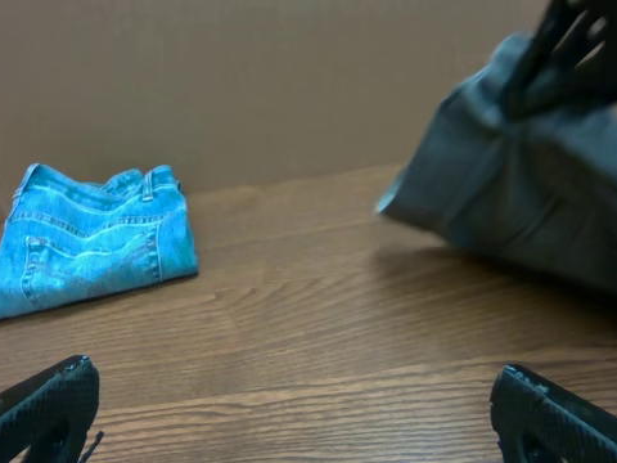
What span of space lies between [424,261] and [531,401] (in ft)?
1.076

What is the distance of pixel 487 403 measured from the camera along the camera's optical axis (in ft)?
0.876

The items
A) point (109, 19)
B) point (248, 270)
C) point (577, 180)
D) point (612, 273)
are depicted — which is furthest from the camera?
point (109, 19)

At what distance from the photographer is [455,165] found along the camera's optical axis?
0.294 m

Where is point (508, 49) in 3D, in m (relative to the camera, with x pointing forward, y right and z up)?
(0.250, 0.119, 0.108)

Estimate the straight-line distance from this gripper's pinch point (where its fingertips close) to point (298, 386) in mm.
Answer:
215

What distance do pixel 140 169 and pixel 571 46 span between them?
0.533 m

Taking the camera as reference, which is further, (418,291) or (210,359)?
(418,291)

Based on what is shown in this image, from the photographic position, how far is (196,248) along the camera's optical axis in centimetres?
47.9

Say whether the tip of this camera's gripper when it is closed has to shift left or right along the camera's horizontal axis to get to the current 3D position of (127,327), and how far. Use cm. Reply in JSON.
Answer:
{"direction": "left", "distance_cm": 16.2}

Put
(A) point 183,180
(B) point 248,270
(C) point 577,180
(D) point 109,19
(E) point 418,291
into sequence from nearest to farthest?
(C) point 577,180 < (E) point 418,291 < (B) point 248,270 < (D) point 109,19 < (A) point 183,180

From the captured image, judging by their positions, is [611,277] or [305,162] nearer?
[611,277]

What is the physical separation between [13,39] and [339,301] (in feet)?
1.634

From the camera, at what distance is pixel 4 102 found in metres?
0.531

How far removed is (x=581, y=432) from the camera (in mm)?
69

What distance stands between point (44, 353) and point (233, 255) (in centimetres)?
19.7

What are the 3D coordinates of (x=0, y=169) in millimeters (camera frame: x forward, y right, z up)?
(581, -440, 89)

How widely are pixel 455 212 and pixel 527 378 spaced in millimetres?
249

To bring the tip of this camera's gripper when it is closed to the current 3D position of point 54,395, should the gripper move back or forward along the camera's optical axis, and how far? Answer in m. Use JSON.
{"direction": "back", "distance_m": 0.018}

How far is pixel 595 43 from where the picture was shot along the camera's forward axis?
212 millimetres

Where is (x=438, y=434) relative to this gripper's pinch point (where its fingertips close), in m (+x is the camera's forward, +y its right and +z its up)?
(0.158, 0.082, -0.089)

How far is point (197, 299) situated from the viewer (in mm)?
400

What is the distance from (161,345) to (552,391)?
1.078 feet

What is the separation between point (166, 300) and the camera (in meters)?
0.404

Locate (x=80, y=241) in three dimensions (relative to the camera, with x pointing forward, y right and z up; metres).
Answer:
(0.446, -0.249, -0.011)

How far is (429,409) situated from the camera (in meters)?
0.268

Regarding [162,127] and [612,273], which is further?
[162,127]
